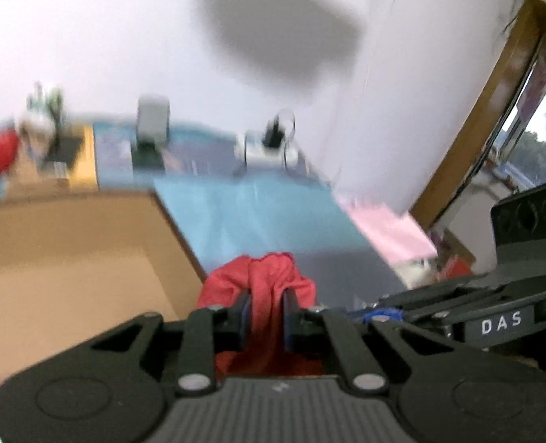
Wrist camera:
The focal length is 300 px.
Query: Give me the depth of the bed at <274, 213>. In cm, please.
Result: 62.2 centimetres
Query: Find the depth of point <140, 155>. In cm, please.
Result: 59.7 centimetres
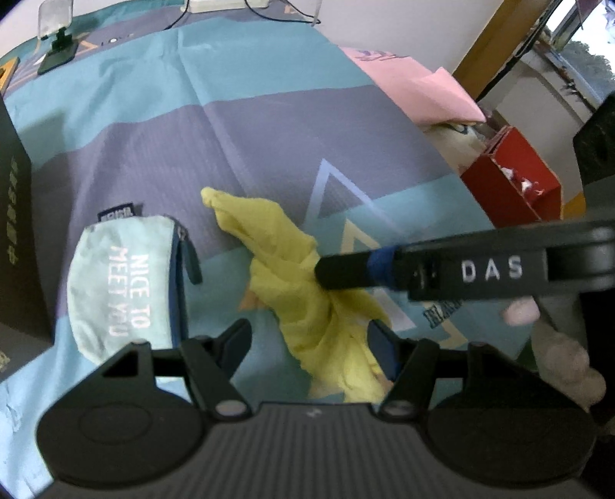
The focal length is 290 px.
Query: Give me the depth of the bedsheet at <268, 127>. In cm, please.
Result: 24.6 centimetres
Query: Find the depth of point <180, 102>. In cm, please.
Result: 23.3 centimetres
